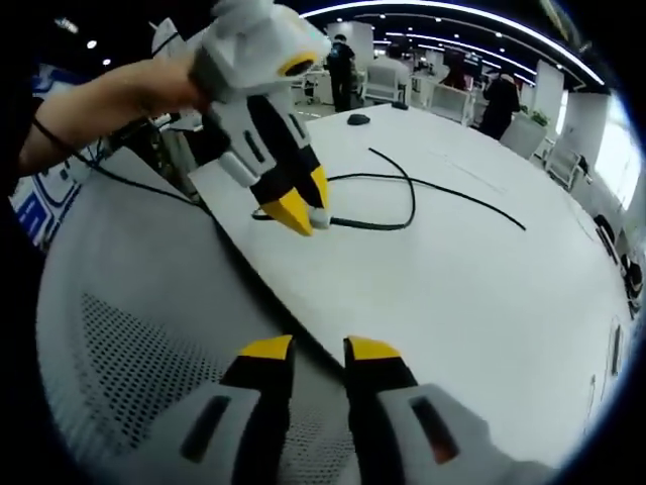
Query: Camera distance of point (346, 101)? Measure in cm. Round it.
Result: 291
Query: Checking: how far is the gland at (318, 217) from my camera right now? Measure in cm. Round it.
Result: 18
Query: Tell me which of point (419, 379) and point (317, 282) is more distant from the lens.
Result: point (317, 282)
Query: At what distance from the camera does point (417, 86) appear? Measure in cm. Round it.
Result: 373
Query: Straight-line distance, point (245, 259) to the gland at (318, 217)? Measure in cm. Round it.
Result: 18
